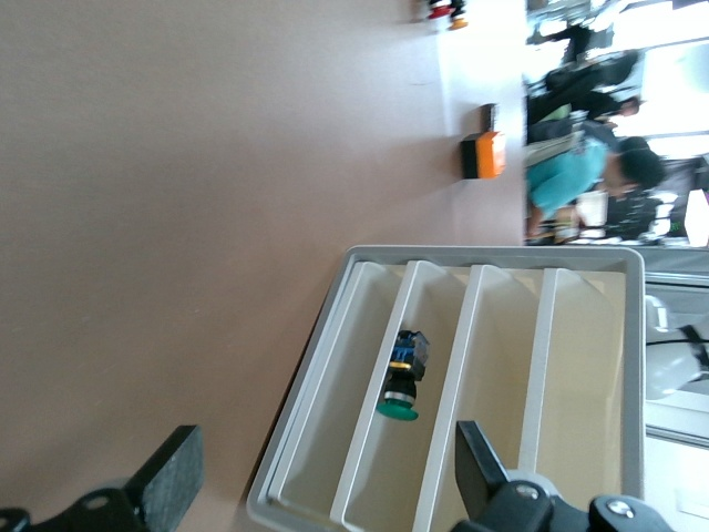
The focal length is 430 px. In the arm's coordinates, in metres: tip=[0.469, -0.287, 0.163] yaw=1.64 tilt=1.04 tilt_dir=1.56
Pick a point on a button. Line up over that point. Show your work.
Button: pixel (402, 378)
Where the gripper would land: (87, 358)
Error right in the image: about 0.213 m
Error up in the image: about -0.071 m
Image right, in the arm's axes = (cos(yaw), sin(yaw)) = (cos(1.64), sin(1.64)) = (-0.069, 0.998)
Image up, in the arm's axes = (-sin(yaw), cos(yaw)) = (-0.998, -0.069)
Move = error right * image right + error up * image up = 0.213 * (-0.069, 0.998) + (-0.071) * (-0.998, -0.069) = (0.056, 0.217) m
Goal = tip + move = (0.469, -0.287) + (0.056, 0.217) = (0.525, -0.070) m
Length of the move = sqrt(0.056^2 + 0.217^2) = 0.224 m
Lined up already (within 0.02 m)? 0.224 >= 0.02, so no
